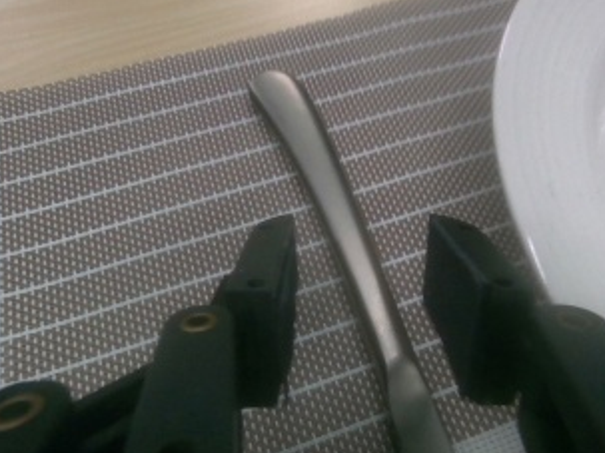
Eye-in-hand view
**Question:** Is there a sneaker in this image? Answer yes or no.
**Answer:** No

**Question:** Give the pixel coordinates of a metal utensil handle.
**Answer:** (336, 198)

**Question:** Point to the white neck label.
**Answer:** I don't see a white neck label.

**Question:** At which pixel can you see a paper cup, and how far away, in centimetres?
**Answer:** I can't spot any paper cup.

